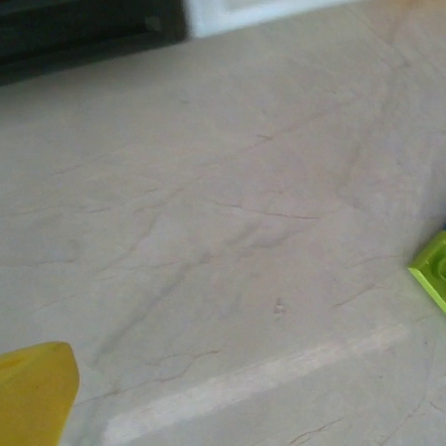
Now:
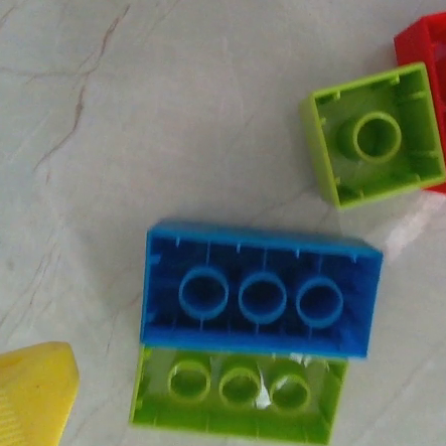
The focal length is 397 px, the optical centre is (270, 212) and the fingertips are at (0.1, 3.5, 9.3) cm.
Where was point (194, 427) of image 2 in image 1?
[439, 293]
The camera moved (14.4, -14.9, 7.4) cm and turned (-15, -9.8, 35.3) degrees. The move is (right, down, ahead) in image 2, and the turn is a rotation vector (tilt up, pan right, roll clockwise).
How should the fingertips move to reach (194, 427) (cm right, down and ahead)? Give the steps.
In image 1: (439, 293)
Lens distortion: small
Corrected for the turn = (439, 293) rotated by (15, 9.8, -35.3) degrees = (512, 50)
Disparity in y = 50 - 427 = -377 px
Pixels from centre = 50 - 212 = -162 px
Depth = (focal length * move down - pixels from centre * move ahead) / disparity = (397 * (-14.9) - (-162) * 7.4) / (-377) = (-5915.3 - (-1198.8)) / (-377) = -4716.5 / (-377) = 12.5 cm
Right of the camera = (x - centre x) * depth / focal length = (194 - 270) * 12.5 / 397 = -2.4 cm
Down from the camera = (y - centre y) * depth / focal length = (427 - 212) * 12.5 / 397 = 6.8 cm
Offset = (right, down, depth) - fingertips = (-2.4, 6.8, 12.5) - (0.1, 3.5, 9.3) = (-2.5, 3.3, 3.2) cm
Between the fingers? no
